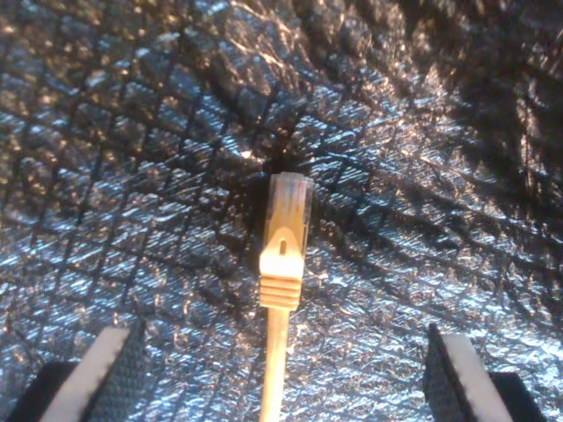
what is distance of the surface at x=386, y=188 to the camera
In centimeters, please. Round it. Answer: 15 centimetres
Tell me the distance between the camera and the black mat near x=133, y=176. In centimeters, please. Round it. Answer: 14 centimetres
Please tell me the depth of the surface at x=408, y=90 as seen from the camera. In centimeters, please. Round it. Answer: 14 centimetres
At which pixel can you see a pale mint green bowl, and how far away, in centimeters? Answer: No pale mint green bowl visible
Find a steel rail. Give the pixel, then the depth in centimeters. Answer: Not visible
